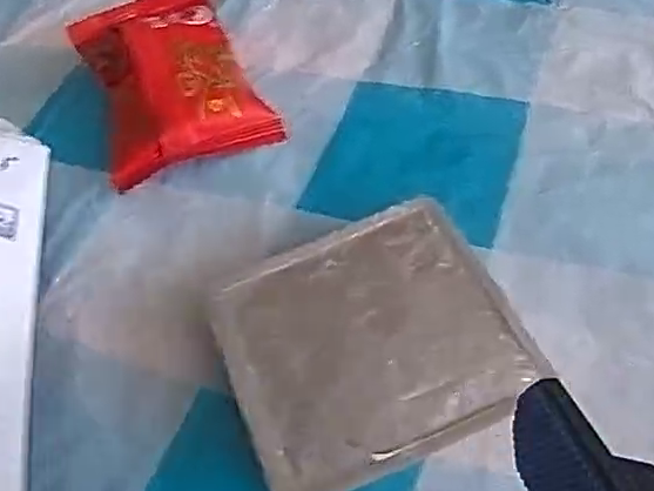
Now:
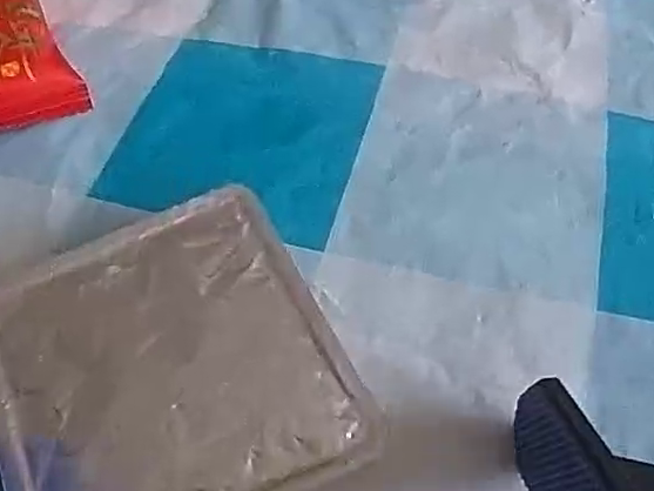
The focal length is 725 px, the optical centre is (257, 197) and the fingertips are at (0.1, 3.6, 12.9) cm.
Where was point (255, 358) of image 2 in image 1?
[451, 327]
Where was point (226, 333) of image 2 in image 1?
[426, 308]
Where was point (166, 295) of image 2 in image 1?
[374, 282]
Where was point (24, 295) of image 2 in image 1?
[257, 284]
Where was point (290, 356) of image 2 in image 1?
[478, 324]
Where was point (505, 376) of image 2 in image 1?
[637, 342]
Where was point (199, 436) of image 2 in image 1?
[412, 385]
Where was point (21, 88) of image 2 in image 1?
[227, 121]
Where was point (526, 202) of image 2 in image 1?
[647, 208]
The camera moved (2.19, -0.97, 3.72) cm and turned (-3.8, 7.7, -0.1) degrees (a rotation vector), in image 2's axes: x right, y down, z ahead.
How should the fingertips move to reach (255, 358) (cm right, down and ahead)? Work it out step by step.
Match in image 1: (451, 327)
Lens distortion: too large to triangulate
Estimated depth ≈ 12.2 cm
Right of the camera = (x - centre x) × depth / focal length = (255 - 257) × 12.2 / 725 = 0.0 cm
Down from the camera = (y - centre y) × depth / focal length = (358 - 197) × 12.2 / 725 = 2.7 cm
From the fingertips = (right, down, depth) - fingertips = (0.0, 2.7, 12.2) - (0.1, 3.6, 12.9) = (-0.1, -0.9, -0.7) cm
Would closing now pinch that exact spot? maybe
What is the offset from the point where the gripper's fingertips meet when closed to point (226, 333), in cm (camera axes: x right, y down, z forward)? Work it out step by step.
Match in image 1: (426, 308)
Lens distortion: small
Without the rotation = (426, 308) rotated by (3.8, -7.7, 0.1) degrees = (325, 257)
Shift in x = 325 - 226 = 99 px
Pixels from centre = 325 - 257 = 68 px
Depth = (focal length × move right - pixels from centre × move ahead) / shift = (725 × 2.19 - 68 × 3.72) / 99 = (1587.75 - 252.96) / 99 = 1334.79 / 99 = 13.5 cm
Right of the camera = (x - centre x) × depth / focal length = (226 - 257) × 13.5 / 725 = -0.6 cm
Down from the camera = (y - centre y) × depth / focal length = (333 - 197) × 13.5 / 725 = 2.5 cm
From the fingertips = (right, down, depth) - fingertips = (-0.6, 2.5, 13.5) - (0.1, 3.6, 12.9) = (-0.7, -1.1, 0.6) cm
Would closing now pinch that exact spot? maybe
